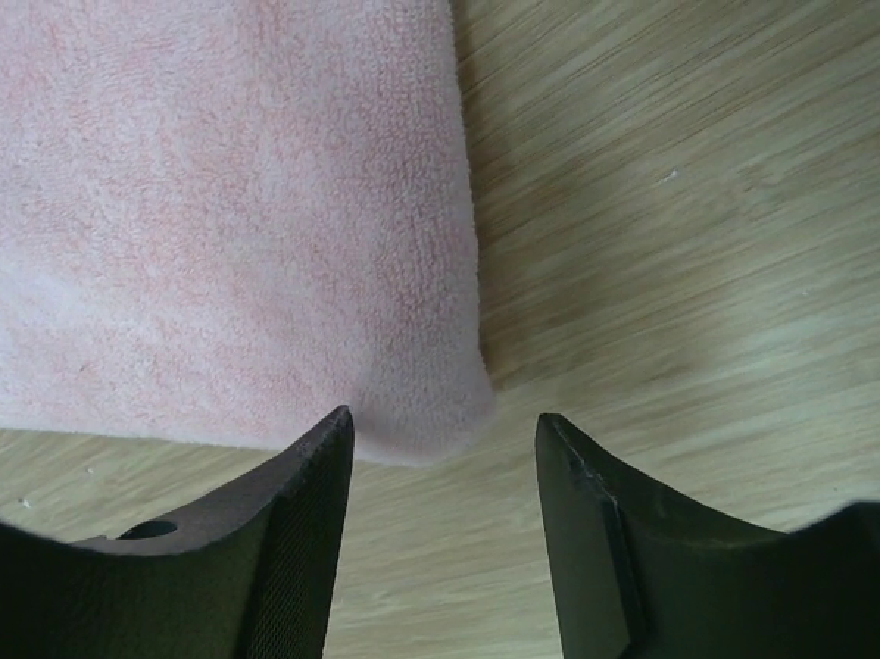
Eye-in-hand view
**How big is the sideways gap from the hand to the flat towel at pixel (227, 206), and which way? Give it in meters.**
left by 0.055 m

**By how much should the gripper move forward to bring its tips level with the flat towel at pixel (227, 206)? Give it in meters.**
0.041 m

